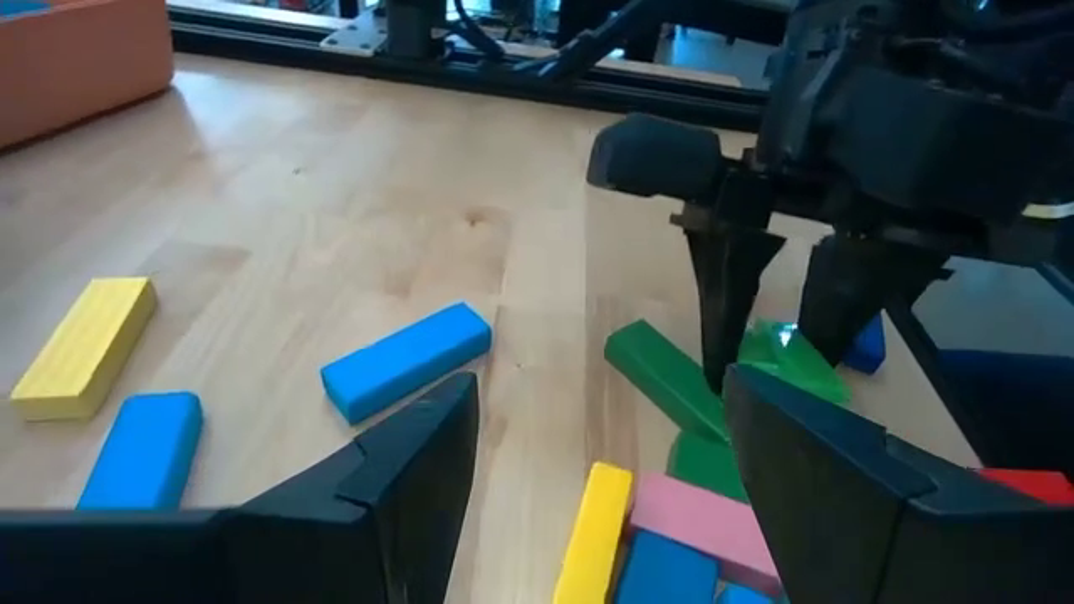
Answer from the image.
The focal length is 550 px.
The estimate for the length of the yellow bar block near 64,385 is 7.3cm.
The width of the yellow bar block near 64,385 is 3.1cm.
